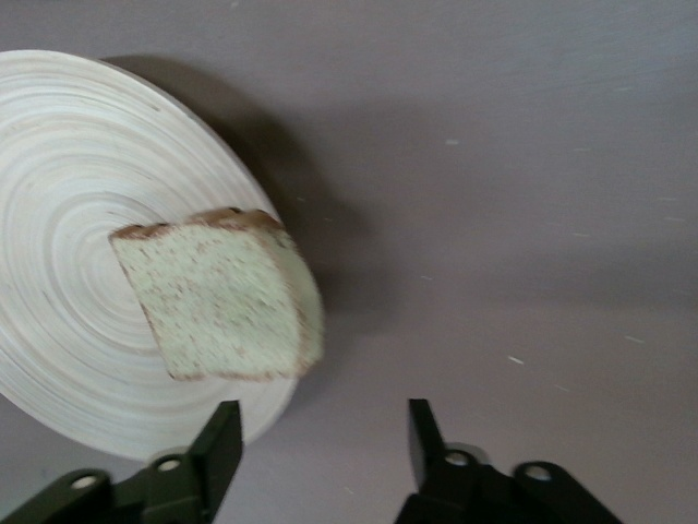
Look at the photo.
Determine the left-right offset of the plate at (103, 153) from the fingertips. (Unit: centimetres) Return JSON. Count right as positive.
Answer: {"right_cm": -14.4}
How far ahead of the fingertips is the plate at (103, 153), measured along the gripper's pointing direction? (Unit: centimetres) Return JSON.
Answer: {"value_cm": 11.4}
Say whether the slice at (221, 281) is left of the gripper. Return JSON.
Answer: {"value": true}
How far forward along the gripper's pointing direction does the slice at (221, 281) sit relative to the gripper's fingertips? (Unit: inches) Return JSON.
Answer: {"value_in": 3.7}
